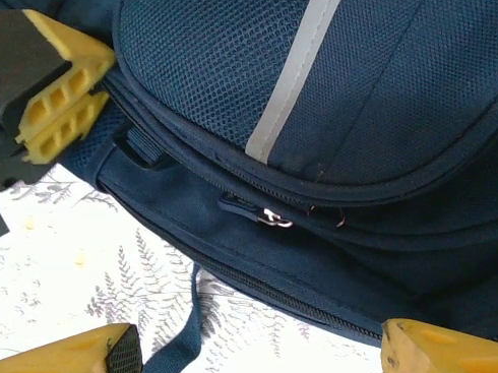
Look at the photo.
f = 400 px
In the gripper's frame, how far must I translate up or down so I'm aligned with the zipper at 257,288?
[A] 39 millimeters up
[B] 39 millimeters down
[B]
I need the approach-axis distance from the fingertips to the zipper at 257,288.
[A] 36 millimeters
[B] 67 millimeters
[B]
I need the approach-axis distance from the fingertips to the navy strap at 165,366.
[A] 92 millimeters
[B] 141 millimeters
[A]
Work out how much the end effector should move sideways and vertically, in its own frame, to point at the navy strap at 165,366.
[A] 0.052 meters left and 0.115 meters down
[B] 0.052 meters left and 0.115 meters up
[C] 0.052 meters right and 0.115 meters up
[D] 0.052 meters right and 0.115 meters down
[A]
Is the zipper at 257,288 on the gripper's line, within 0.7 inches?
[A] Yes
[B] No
[B]
